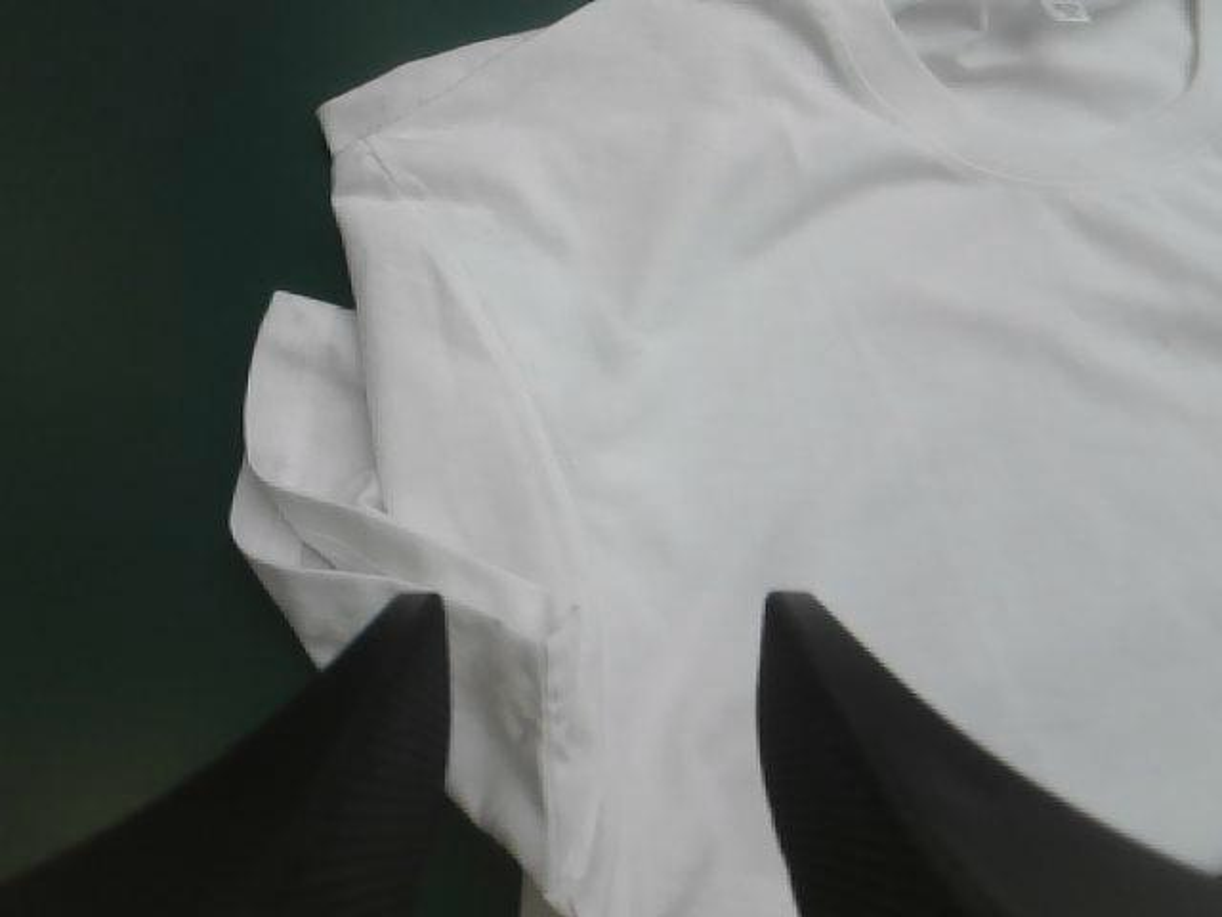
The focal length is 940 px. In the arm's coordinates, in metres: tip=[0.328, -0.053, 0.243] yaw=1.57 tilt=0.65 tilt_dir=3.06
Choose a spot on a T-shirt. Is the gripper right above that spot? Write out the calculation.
T-shirt: at (821, 297)
Spot straight below the gripper: (583, 676)
Gap right in the image ≈ 0.084 m
Gap up in the image ≈ 0.122 m
Image right, in the arm's axes = (cos(yaw), sin(yaw)) = (cos(1.57), sin(1.57)) = (0.001, 1.000)
Image up, in the arm's axes = (-sin(yaw), cos(yaw)) = (-1.000, 0.001)
Move = gap right × image right + gap up × image up = 0.084 × (0.001, 1.000) + 0.122 × (-1.000, 0.001) = (-0.122, 0.084) m
Goal = tip + move = (0.328, -0.053) + (-0.122, 0.084) = (0.206, 0.031) m
Length of the move = √((-0.122)² + 0.084²) = 0.148 m
Lined up (within 0.02 m)? 0.148 ≥ 0.02, so no
